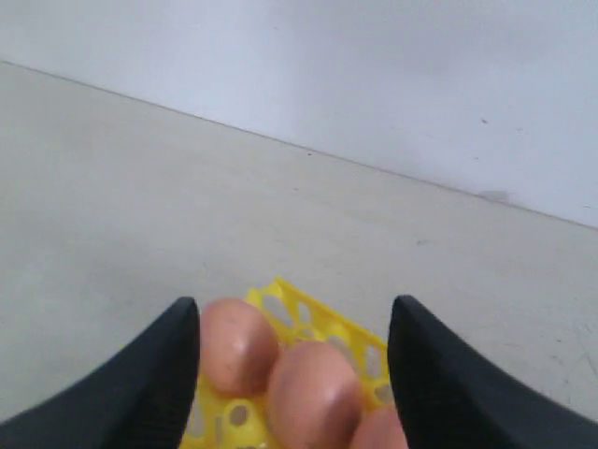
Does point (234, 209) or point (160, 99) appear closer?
point (234, 209)

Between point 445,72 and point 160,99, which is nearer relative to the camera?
point 445,72

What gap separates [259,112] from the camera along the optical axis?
438 millimetres

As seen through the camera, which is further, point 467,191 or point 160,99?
point 160,99

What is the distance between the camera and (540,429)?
66 mm

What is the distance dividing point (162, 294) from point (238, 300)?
0.12 metres

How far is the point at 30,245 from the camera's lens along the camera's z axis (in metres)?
0.40

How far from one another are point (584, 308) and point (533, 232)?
0.06m

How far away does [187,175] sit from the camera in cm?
43.2

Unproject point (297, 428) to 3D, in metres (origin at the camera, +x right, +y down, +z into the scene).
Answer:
(0.000, 0.093, 0.193)

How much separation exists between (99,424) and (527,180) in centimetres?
31.5

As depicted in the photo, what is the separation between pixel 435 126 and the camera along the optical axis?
331mm

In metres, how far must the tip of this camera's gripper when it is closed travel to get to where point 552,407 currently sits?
0.06

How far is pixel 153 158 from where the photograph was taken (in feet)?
1.51

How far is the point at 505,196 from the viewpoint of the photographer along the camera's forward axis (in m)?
0.34

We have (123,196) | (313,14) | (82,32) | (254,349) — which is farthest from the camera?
(82,32)

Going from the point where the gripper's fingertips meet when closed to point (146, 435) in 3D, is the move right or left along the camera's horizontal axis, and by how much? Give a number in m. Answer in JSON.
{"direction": "left", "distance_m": 0.022}

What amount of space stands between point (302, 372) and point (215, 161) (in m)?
0.28

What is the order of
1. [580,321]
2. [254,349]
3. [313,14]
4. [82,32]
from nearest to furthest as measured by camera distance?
[254,349] < [580,321] < [313,14] < [82,32]

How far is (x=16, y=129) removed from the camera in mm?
552

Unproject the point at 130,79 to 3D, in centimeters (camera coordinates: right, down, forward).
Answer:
(-19.3, -14.4, 53.6)

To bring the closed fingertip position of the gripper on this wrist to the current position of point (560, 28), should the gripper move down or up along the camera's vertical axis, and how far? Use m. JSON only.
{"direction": "up", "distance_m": 0.125}

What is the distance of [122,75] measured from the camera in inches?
21.17

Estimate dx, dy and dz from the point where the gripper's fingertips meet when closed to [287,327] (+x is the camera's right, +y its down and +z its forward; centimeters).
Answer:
(-0.5, 4.1, 15.4)

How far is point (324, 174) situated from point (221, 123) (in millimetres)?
146

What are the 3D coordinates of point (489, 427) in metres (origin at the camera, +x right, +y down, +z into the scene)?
(0.027, 0.032, 0.066)

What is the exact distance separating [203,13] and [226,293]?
236 mm
